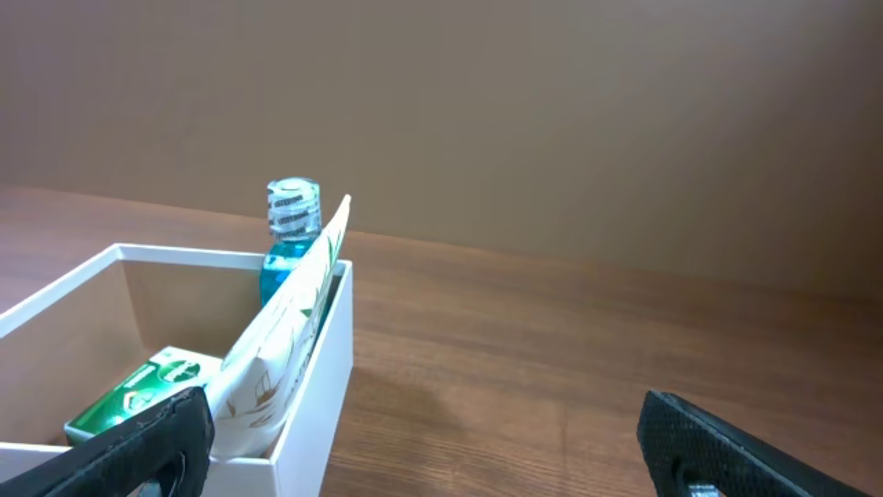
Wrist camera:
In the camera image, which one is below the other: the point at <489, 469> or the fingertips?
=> the point at <489, 469>
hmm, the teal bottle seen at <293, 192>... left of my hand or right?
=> left
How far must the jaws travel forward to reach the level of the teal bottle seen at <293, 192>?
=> roughly 18.4 centimeters
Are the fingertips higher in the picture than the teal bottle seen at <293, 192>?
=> no
